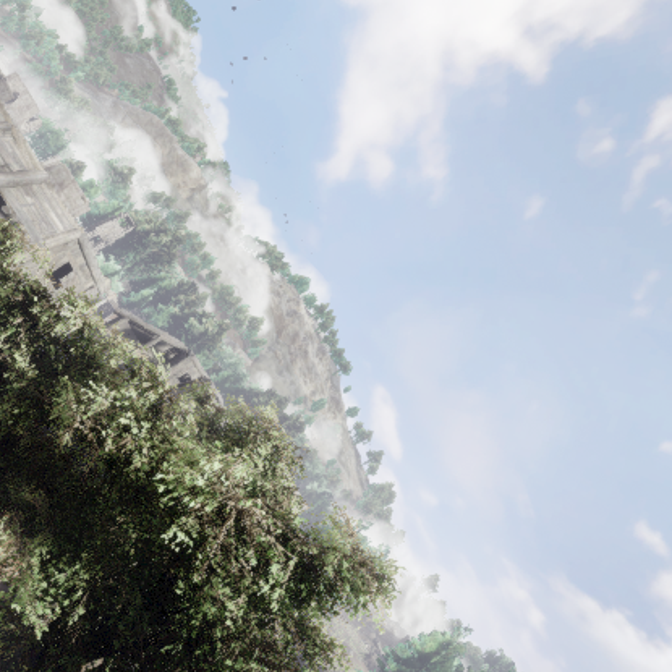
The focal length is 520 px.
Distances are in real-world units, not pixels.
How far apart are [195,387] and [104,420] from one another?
296cm

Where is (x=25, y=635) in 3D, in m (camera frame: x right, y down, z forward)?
(-4.76, 4.52, 7.42)

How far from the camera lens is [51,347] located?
9562 mm

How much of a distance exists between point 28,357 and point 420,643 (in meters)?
41.4

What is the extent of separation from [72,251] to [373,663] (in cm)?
6982

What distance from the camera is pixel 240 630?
23.9 feet

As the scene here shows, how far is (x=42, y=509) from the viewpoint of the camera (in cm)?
772

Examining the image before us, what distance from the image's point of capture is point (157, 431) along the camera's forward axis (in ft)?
27.7

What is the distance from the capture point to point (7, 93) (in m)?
45.7

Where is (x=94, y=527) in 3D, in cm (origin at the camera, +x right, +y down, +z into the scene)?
(-386, 299, 780)

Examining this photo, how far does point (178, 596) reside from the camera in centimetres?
674

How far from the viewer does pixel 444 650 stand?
138ft

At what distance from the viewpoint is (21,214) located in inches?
637

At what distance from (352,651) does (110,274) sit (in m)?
57.0

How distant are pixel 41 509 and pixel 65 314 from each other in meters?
3.23

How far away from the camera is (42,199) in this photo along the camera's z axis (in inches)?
699

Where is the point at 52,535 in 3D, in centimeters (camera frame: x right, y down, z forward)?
(-424, 293, 725)
